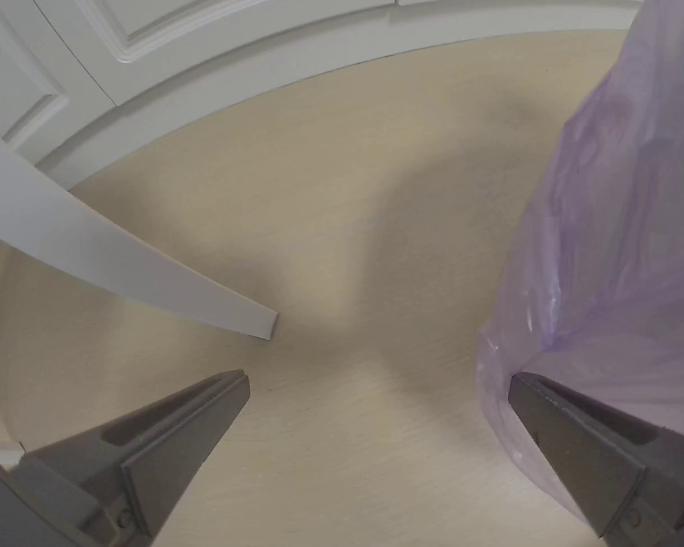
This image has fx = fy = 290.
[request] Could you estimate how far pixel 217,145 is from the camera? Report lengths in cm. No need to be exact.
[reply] 36 centimeters.
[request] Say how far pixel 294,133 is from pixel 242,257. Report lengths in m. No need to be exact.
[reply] 0.17 meters.
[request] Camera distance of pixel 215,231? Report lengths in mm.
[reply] 306 millimeters.
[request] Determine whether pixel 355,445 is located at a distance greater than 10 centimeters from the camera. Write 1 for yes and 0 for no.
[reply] 1
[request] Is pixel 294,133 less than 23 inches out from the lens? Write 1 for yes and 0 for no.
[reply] 1
